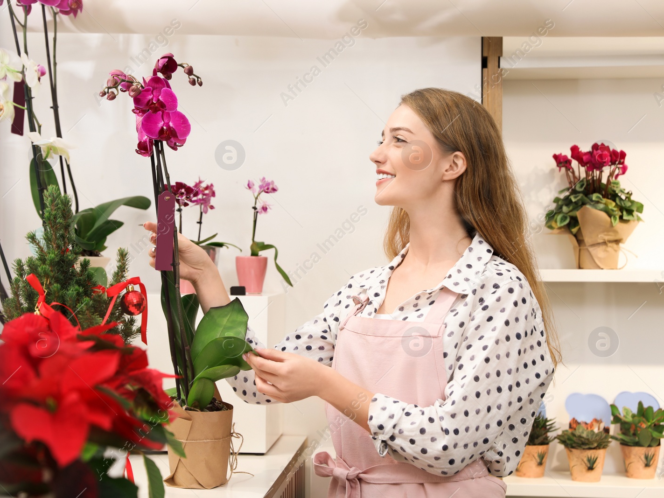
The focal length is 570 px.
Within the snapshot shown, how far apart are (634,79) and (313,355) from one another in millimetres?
1249

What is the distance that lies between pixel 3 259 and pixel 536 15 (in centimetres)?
134

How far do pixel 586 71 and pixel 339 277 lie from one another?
0.88m

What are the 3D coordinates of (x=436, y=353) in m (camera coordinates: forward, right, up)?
(0.97, 0.18, -0.18)

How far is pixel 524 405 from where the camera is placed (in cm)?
98

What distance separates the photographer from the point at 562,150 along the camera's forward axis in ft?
5.48

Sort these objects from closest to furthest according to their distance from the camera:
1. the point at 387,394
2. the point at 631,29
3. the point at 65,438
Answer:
the point at 65,438
the point at 387,394
the point at 631,29

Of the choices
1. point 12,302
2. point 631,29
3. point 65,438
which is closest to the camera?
point 65,438

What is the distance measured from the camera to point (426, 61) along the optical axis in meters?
1.56

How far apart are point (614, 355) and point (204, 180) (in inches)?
49.3

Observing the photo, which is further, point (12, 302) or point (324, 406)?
point (324, 406)

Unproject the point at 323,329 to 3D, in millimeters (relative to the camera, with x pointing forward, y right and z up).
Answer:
(1171, -18, -165)

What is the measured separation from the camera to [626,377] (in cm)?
164

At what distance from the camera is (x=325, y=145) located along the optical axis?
1.58 metres

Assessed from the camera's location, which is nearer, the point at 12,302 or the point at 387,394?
the point at 12,302

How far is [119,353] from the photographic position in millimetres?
272

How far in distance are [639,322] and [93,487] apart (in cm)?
173

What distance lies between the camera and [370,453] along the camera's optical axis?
1036 millimetres

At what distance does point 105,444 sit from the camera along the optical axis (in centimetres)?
24

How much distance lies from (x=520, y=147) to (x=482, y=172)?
2.11 ft

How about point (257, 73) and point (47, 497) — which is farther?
point (257, 73)

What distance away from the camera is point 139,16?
4.57 ft

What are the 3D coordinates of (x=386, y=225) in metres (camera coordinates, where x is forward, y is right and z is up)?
(1.56, 0.15, 0.06)
